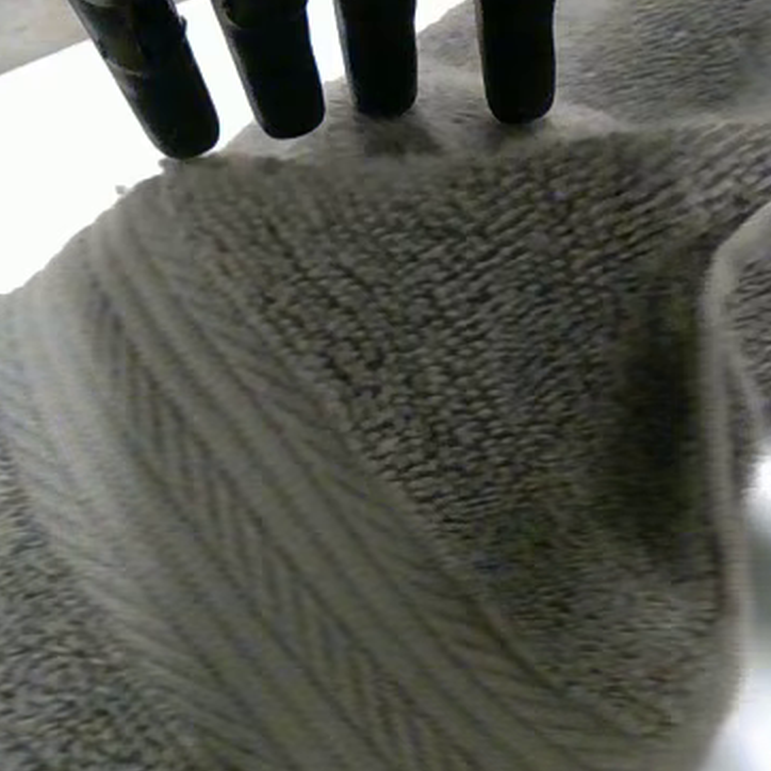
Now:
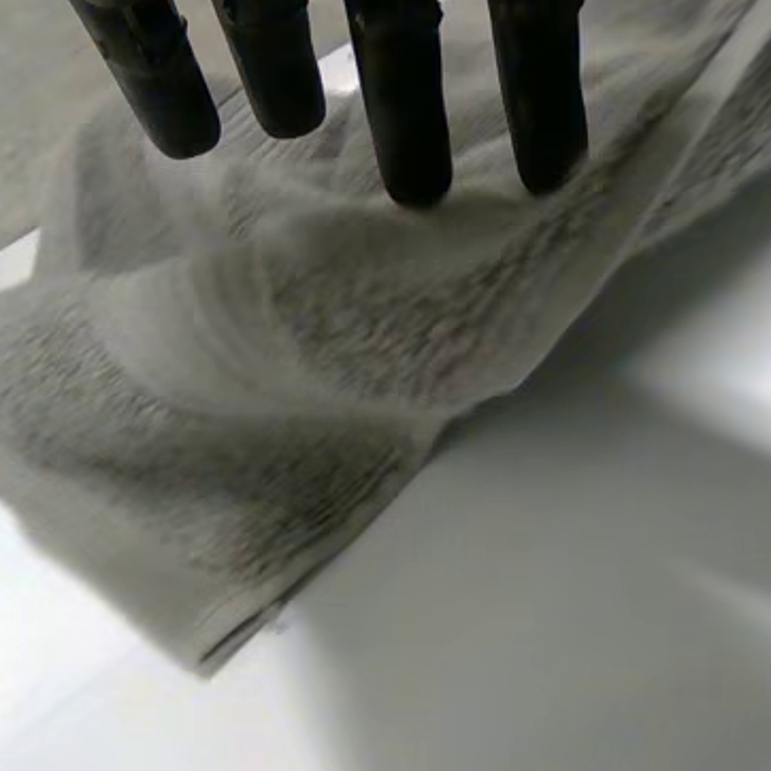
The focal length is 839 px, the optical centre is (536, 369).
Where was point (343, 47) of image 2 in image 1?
out of view
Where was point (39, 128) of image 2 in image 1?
out of view
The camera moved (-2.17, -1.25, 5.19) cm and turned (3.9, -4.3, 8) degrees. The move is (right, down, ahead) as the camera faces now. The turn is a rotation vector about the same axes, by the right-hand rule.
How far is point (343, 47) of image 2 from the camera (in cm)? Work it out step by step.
Same point in image 1: out of view, so can't triangulate
Depth by eye ≈ 68.7 cm
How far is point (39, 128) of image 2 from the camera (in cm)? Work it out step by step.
Same point in image 1: out of view, so can't triangulate
Depth by eye ≈ 59.3 cm
